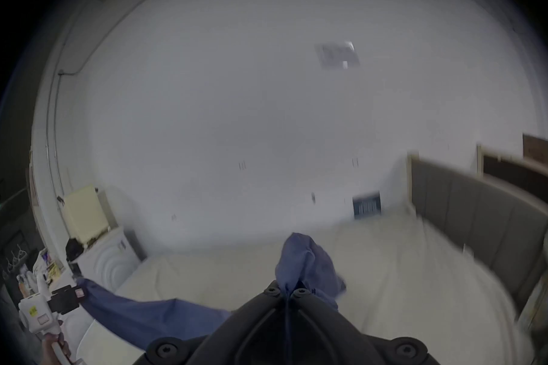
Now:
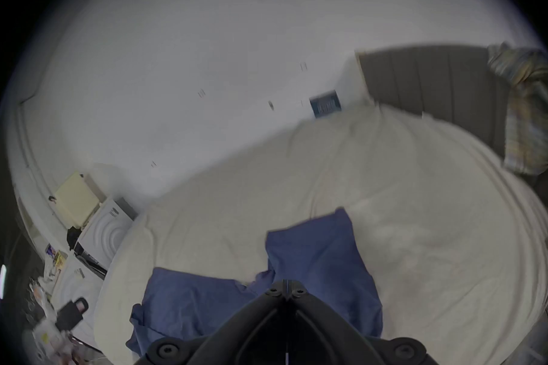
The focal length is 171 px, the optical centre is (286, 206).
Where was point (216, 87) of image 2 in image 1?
[258, 163]
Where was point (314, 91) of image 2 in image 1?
[359, 190]
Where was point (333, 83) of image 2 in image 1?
[379, 183]
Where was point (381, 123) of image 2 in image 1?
[427, 260]
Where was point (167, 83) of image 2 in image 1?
[206, 140]
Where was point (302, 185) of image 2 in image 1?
hidden
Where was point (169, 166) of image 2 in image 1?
[189, 226]
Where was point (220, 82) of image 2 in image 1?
[264, 158]
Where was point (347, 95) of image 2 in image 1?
[389, 198]
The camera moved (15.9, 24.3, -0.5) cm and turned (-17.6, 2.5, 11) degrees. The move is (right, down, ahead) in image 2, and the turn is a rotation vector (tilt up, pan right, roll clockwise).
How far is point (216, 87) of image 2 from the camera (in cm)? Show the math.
In image 1: (258, 163)
Lens distortion: too large to triangulate
Estimated depth ≈ 79.9 cm
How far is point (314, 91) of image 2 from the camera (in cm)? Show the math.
In image 1: (359, 190)
Lens distortion: too large to triangulate
Estimated depth ≈ 86.5 cm
